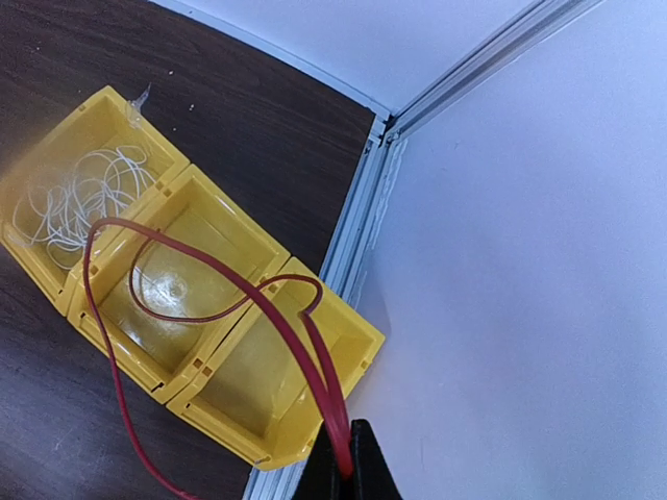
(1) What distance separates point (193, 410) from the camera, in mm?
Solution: Close to 272 mm.
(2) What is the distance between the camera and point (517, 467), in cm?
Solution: Point (517, 467) sits about 15 cm away.
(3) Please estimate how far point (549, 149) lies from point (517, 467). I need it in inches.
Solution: About 9 in, straight-line.
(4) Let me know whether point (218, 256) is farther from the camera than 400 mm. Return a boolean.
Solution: false
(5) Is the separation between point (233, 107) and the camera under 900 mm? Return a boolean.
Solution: true
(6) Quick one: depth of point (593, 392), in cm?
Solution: I'd say 14 cm.
